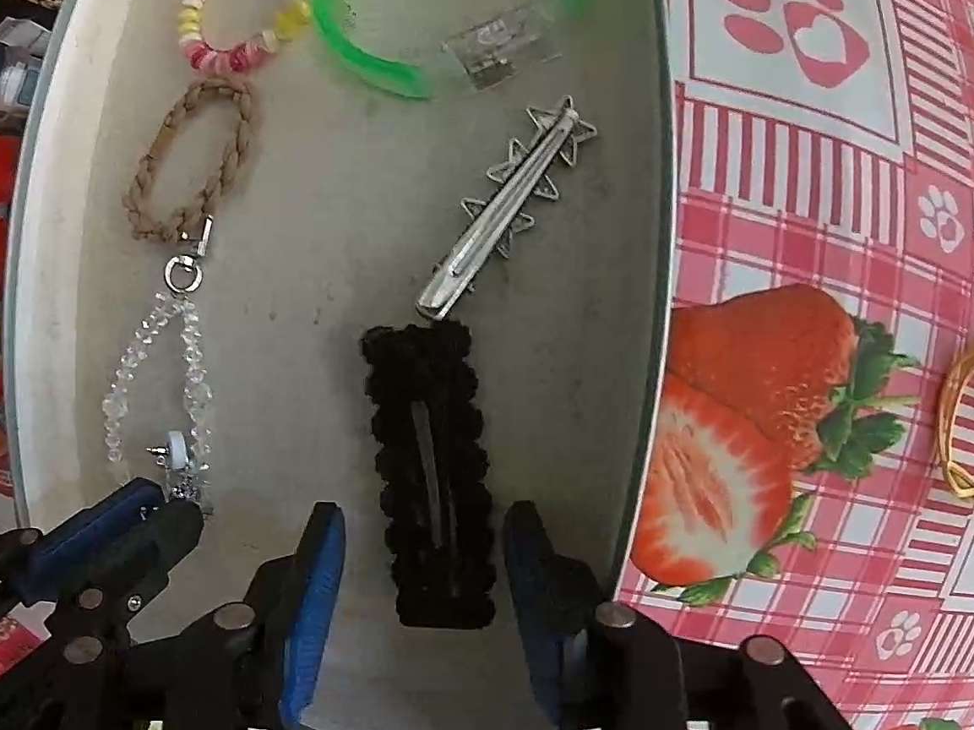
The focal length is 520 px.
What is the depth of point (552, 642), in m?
0.076
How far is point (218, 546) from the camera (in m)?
0.160
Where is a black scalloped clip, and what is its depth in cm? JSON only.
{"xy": [423, 384], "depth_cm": 12.4}
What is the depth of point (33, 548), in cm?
11.5
